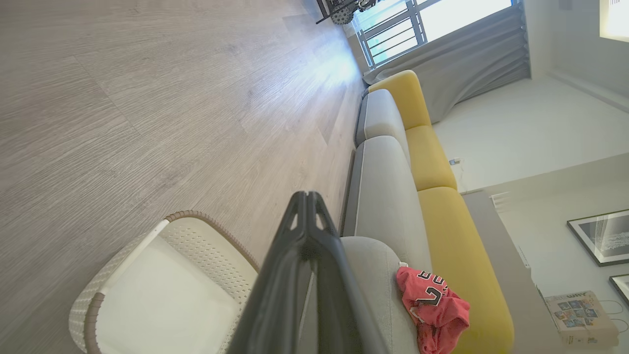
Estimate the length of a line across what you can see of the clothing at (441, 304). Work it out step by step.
True size ≈ 12.3 cm
Endpoints: (411, 315), (459, 298)
Apparent size = √((459 - 411)² + (315 - 298)²) = 51 px
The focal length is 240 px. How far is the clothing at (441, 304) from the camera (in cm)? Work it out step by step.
Distance = focal length · true size / apparent size = 240 · 12.3 / 51 = 57.9 cm
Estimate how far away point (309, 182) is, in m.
1.12
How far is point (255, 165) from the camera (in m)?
0.81
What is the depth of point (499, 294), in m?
1.22
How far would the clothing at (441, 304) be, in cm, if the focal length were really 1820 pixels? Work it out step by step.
Distance = focal length · true size / apparent size = 1820 · 12.3 / 51 = 438.9 cm
